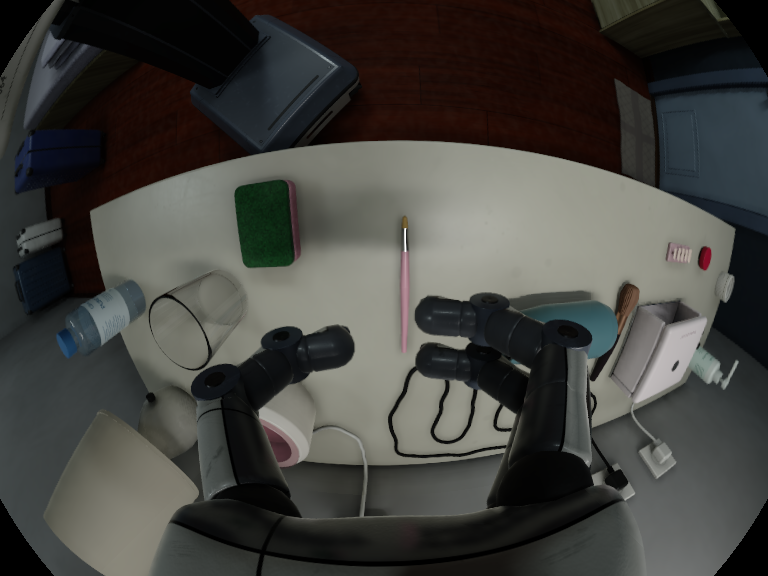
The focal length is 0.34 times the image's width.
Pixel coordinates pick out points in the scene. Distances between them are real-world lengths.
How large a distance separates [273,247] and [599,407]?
0.609m

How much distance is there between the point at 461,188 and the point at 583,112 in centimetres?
135.2

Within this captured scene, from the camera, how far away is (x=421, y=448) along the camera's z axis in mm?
370

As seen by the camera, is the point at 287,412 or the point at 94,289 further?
the point at 94,289

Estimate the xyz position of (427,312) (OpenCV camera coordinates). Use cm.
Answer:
(1.6, 0.9, 9.9)

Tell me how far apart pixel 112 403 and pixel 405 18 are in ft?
5.791

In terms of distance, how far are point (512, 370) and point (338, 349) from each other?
68 millimetres

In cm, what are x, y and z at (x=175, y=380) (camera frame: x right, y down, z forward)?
(-35.4, 15.7, 33.1)

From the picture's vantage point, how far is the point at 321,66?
0.624 meters

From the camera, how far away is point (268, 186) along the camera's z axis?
0.205 metres

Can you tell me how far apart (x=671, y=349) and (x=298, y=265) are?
1.732ft

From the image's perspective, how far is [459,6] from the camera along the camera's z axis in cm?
67.6

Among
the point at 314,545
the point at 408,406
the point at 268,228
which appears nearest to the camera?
the point at 314,545

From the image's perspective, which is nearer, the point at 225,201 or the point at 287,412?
the point at 225,201

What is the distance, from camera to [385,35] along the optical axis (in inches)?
29.97

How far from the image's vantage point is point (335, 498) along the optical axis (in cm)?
32.7

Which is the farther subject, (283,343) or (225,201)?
(225,201)

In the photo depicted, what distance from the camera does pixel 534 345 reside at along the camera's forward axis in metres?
0.072

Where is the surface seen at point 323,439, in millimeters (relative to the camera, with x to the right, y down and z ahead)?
(-96, 239, 363)

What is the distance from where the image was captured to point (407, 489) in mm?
345

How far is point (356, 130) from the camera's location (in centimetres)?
93.4

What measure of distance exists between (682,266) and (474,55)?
1.121 meters

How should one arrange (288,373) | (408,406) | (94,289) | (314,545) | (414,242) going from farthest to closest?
(94,289) → (408,406) → (414,242) → (288,373) → (314,545)
